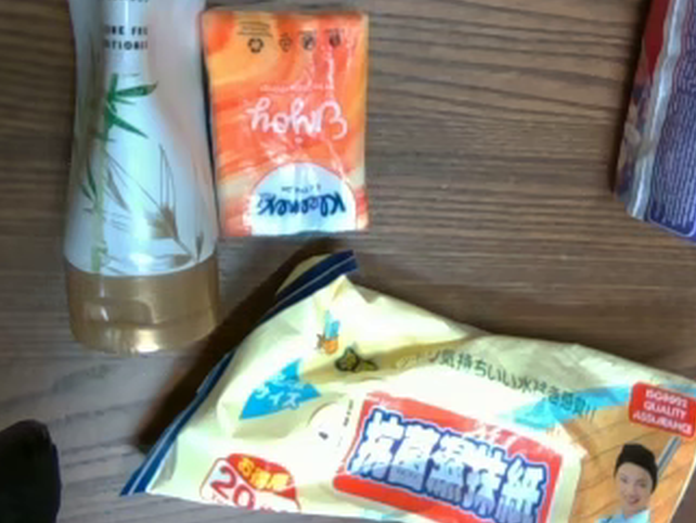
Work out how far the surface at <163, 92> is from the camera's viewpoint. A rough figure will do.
Roughly 198 mm.
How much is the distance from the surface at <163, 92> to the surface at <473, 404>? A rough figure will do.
Roughly 166 mm.
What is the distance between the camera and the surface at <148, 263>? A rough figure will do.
Roughly 210 mm.
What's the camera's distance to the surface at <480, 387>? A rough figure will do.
Roughly 279 mm.
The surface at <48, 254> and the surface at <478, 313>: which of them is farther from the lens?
The surface at <478, 313>.
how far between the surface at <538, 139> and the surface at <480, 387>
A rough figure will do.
Roughly 100 mm.
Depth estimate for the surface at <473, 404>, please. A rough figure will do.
Roughly 279 mm.
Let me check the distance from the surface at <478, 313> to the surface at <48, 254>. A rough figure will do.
Roughly 171 mm.
